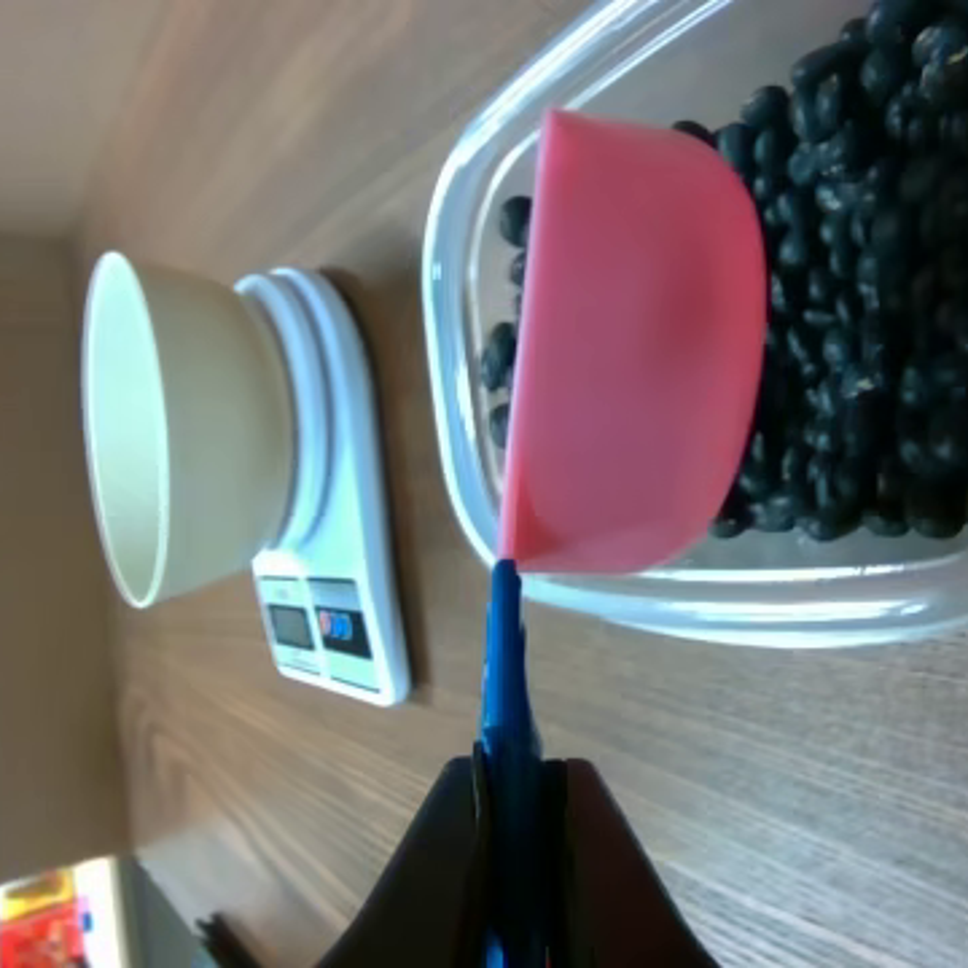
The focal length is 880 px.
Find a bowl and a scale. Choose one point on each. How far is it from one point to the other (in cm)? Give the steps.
Bowl: at (186, 377), depth ≈ 35.5 cm
Scale: at (324, 568), depth ≈ 43.0 cm
Gap across the image ≈ 9.4 cm
Depth gap = 43.0 - 35.5 = 7.5 cm
Total distance = sqrt(gap across the image^2 + depth gap^2) = sqrt(9.4^2 + 7.5^2) = 12.0 cm
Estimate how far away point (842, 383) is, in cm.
16.0
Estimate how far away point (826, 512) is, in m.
0.167
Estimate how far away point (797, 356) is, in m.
0.167
